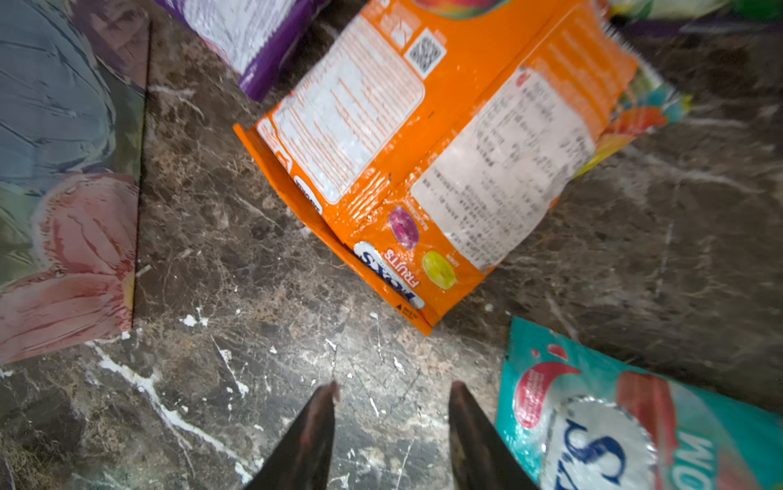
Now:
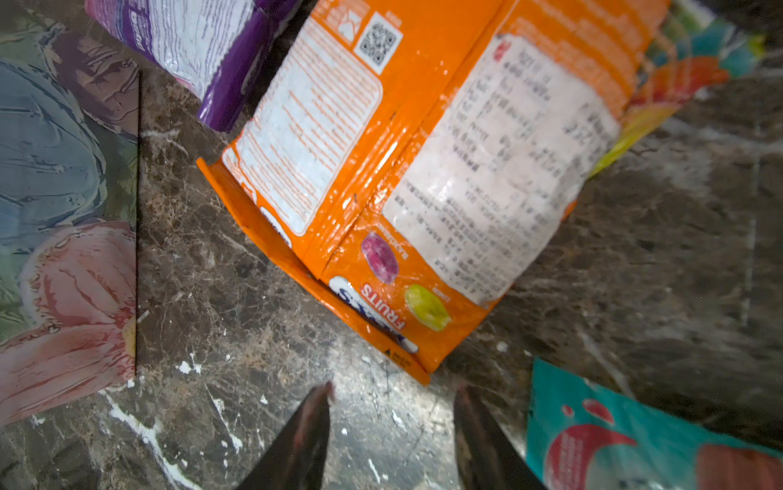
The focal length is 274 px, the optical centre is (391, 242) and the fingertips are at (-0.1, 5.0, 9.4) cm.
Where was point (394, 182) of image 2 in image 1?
[424, 167]
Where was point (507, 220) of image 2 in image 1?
[511, 206]
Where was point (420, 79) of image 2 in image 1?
[456, 89]
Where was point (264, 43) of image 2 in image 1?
[304, 25]
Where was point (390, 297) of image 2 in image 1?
[409, 260]
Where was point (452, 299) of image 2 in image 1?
[460, 265]
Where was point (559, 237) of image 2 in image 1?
[540, 225]
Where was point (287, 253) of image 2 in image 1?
[317, 219]
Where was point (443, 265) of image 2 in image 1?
[457, 237]
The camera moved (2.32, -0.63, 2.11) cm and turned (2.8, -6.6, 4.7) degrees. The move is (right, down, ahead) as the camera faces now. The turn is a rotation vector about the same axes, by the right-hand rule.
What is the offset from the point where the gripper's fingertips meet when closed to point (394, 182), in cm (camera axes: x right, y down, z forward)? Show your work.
Match in image 1: (424, 167)
Lens distortion: small
With the camera's turn undone = (424, 167) rotated by (-2.8, 6.6, -4.7) degrees = (450, 176)
Shift in x = 450 − 394 = 56 px
Pixels from centre = 450 − 391 = 59 px
Depth = (focal length × move right − pixels from centre × move ahead) / shift = (274 × 2.32 − 59 × 2.11) / 56 = (635.68 − 124.49) / 56 = 511.19 / 56 = 9.1 cm
Right of the camera = (x − centre x) × depth / focal length = (394 − 391) × 9.1 / 274 = 0.1 cm
Down from the camera = (y − centre y) × depth / focal length = (182 − 242) × 9.1 / 274 = -2.0 cm
From the fingertips = (right, down, depth) − fingertips = (0.1, -2.0, 9.1) − (-0.1, 5.0, 9.4) = (0.2, -7.0, -0.3) cm
Between the fingers? no
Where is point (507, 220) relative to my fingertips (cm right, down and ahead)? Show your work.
Match in image 1: (511, 206)
Lens distortion: small
With the camera's turn undone = (511, 206) rotated by (-2.8, 6.6, -4.7) degrees = (547, 206)
Shift in x = 547 − 507 = 40 px
Pixels from centre = 547 − 391 = 156 px
Depth = (focal length × move right − pixels from centre × move ahead) / shift = (274 × 2.32 − 156 × 2.11) / 40 = (635.68 − 329.16) / 40 = 306.52 / 40 = 7.7 cm
Right of the camera = (x − centre x) × depth / focal length = (507 − 391) × 7.7 / 274 = 3.3 cm
Down from the camera = (y − centre y) × depth / focal length = (220 − 242) × 7.7 / 274 = -0.6 cm
From the fingertips = (right, down, depth) − fingertips = (3.3, -0.6, 7.7) − (-0.1, 5.0, 9.4) = (3.4, -5.6, -1.7) cm
Between the fingers? no
